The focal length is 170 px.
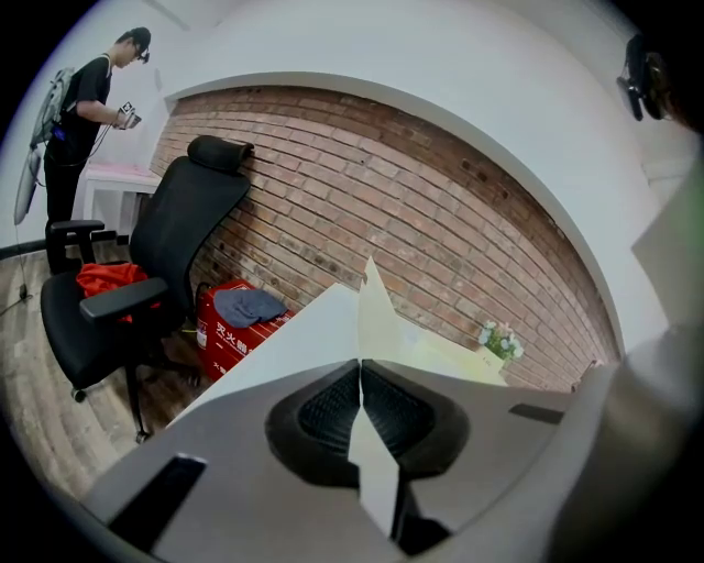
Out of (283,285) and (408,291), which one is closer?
(408,291)

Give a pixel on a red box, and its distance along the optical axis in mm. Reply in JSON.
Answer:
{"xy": [223, 350], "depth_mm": 569}

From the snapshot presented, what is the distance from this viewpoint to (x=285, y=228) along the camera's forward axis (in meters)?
0.622

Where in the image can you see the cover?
(374, 312)

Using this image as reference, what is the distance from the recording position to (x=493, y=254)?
0.530 meters

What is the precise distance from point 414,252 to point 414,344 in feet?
1.038

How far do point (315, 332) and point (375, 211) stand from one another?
0.459 m

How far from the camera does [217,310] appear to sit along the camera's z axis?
488 mm

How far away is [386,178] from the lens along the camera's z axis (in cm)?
53.7

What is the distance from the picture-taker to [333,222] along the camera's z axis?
0.593 meters

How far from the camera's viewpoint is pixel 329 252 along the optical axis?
61.6 cm

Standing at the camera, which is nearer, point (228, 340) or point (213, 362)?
point (228, 340)

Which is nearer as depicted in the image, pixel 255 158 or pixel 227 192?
pixel 227 192

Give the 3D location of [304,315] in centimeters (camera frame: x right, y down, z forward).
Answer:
(-10.9, 7.2, 33.8)

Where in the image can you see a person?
(83,99)

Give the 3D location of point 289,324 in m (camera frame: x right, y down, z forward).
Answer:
(-0.121, 0.081, 0.288)

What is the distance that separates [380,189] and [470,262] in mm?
428

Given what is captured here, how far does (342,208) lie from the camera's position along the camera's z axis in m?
0.578

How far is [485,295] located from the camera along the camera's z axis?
0.563 m

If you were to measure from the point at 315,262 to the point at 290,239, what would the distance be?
138 millimetres

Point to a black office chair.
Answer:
(144, 287)
